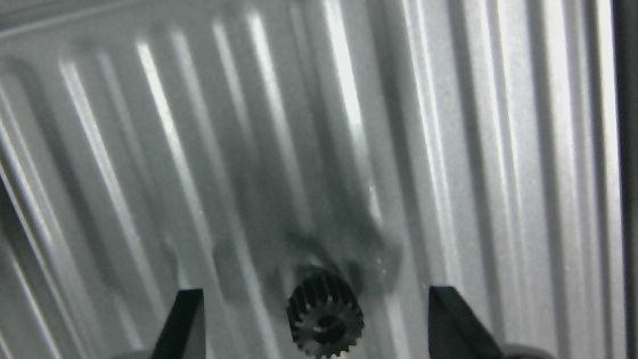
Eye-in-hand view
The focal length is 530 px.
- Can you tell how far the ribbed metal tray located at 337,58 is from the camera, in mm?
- 142 mm
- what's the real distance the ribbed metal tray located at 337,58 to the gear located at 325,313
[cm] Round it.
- 7 cm
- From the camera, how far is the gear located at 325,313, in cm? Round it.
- 15 cm
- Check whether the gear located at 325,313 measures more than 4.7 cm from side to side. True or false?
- False
